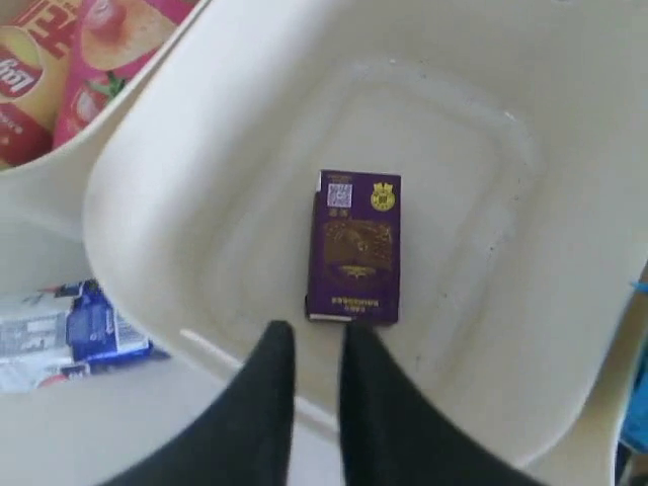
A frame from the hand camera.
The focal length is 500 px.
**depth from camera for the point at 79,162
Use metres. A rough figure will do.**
About 0.18 metres.

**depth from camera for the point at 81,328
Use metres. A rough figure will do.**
About 0.25 metres.

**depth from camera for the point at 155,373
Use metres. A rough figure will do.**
About 0.29 metres.

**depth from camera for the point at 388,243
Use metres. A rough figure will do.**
About 0.27 metres.

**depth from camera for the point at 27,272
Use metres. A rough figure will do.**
About 0.30 metres.

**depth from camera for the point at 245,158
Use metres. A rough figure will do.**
About 0.29 metres.

